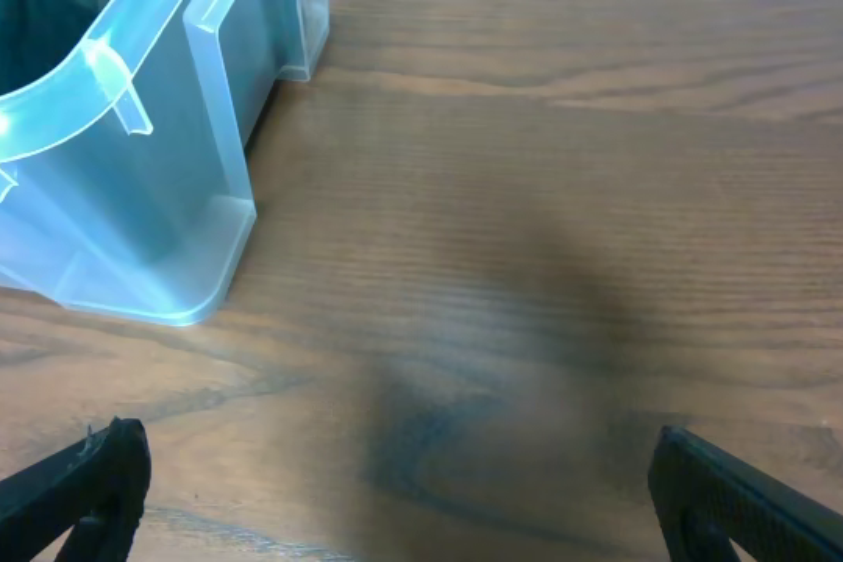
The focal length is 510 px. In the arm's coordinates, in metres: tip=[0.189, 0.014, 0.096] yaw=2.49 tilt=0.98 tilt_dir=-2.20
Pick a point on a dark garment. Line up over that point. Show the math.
Dark garment: pixel (21, 36)
Going straight down, the gripper lands at: (408, 527)
Gap right in the image ≈ -0.155 m
Gap up in the image ≈ 0.167 m
Image right, in the arm's axes = (cos(yaw), sin(yaw)) = (cos(2.49), sin(2.49)) = (-0.795, 0.606)
Image up, in the arm's axes = (-sin(yaw), cos(yaw)) = (-0.606, -0.795)
Move = gap right × image right + gap up × image up = -0.155 × (-0.795, 0.606) + 0.167 × (-0.606, -0.795) = (0.022, -0.227) m
New position = tip + move = (0.189, 0.014) + (0.022, -0.227) = (0.211, -0.213) m
Length of the move = √(0.022² + (-0.227)²) = 0.228 m
Lined up to begin with (within 0.02 m)? 0.228 ≥ 0.02, so no
